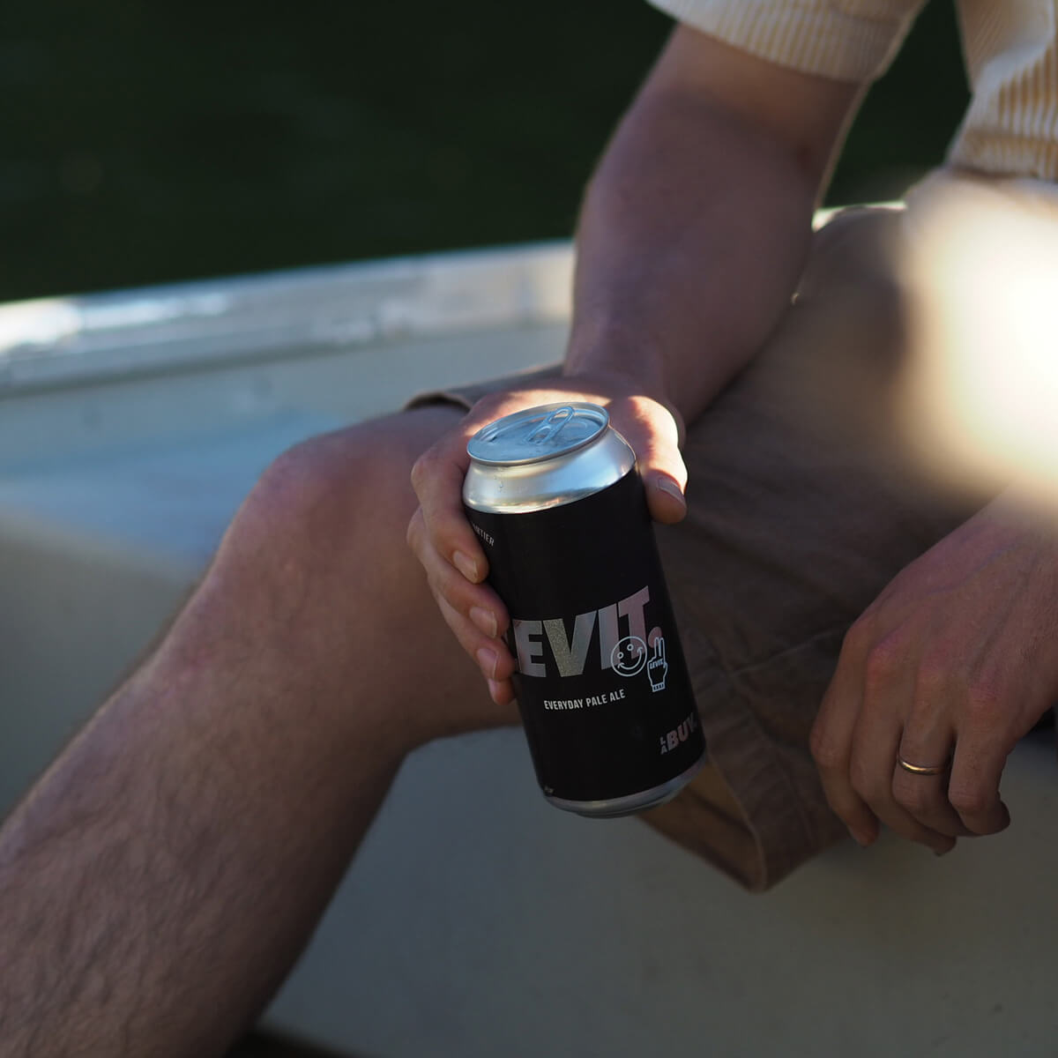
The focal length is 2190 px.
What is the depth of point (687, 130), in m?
1.081
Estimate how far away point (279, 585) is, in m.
0.910
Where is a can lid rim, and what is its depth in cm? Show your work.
Location: (545, 425)
Edge pixels: (466, 450), (608, 413)
Size in the image = sqrt((608 - 466)^2 + (450 - 413)^2) = 147 px
Actual size ≈ 5.4 cm
Distance = focal length * actual size / size in the image = 2190 * 5.4 / 147 = 80.4 cm
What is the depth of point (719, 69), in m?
1.090
